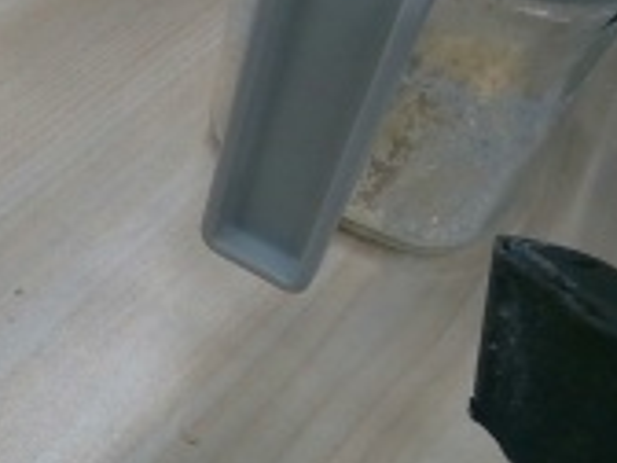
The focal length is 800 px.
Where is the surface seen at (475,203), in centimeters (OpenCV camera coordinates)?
(3.3, -0.6, 17.5)

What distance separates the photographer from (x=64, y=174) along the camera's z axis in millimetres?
178

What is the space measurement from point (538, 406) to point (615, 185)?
0.136 meters

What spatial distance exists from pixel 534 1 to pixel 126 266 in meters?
0.091

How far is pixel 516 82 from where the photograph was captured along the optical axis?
14.8cm

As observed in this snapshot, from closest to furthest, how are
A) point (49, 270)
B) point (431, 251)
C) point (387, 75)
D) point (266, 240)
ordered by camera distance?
point (387, 75) → point (266, 240) → point (49, 270) → point (431, 251)

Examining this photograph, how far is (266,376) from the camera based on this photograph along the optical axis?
0.519 ft

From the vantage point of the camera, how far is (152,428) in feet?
0.476

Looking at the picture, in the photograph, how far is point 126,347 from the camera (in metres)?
0.154

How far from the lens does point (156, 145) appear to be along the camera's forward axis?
190mm

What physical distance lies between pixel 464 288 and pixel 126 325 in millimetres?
75

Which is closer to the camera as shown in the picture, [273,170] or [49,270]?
[273,170]

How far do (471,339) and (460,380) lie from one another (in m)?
0.011

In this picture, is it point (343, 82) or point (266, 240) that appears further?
point (266, 240)

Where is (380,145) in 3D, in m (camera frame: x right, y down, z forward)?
(0.013, -0.017, 0.163)

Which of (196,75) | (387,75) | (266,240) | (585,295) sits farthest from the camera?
(196,75)

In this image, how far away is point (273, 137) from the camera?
0.422 feet

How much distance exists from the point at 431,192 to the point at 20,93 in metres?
0.102

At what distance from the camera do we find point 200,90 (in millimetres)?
206

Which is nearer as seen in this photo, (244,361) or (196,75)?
(244,361)

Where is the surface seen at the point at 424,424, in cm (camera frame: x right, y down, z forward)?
(2.1, 3.7, 16.0)

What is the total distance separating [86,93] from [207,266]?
60mm

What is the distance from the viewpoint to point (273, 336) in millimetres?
164
